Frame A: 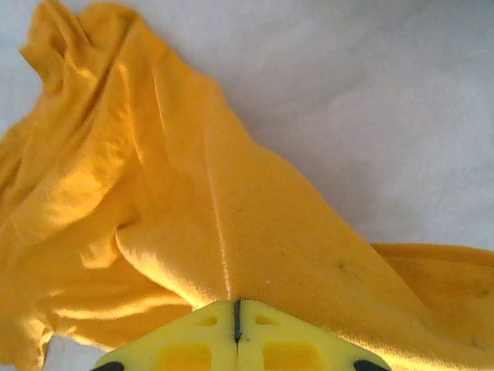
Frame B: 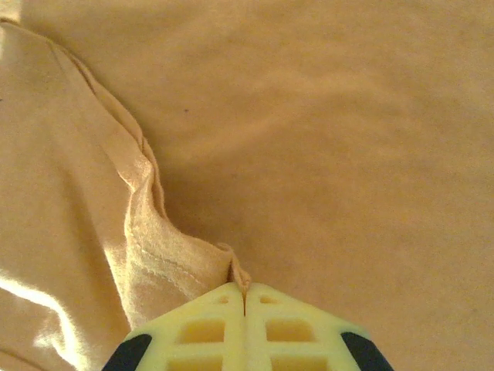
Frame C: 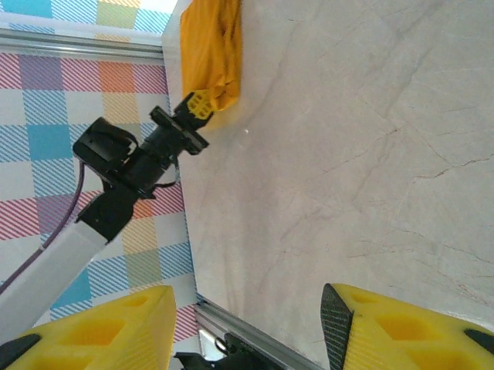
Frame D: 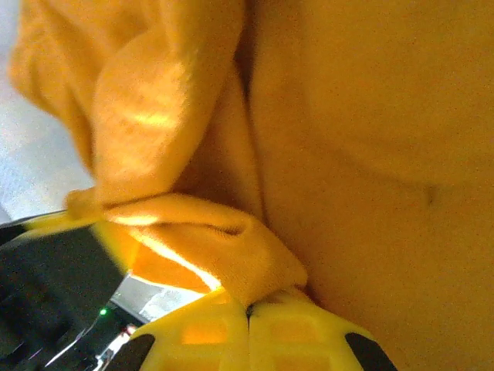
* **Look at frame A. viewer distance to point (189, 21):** 36.4 centimetres
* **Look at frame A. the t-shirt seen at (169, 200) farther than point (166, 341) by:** 28.2 centimetres
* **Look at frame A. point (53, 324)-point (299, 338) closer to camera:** Point (299, 338)
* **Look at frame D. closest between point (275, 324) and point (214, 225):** Point (275, 324)
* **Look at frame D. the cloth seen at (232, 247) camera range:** 8.6 centimetres
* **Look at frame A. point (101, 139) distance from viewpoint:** 36.2 centimetres
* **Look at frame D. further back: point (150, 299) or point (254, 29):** Point (150, 299)
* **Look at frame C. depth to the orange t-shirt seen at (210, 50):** 48.3 centimetres
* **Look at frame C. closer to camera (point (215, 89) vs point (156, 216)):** Point (215, 89)
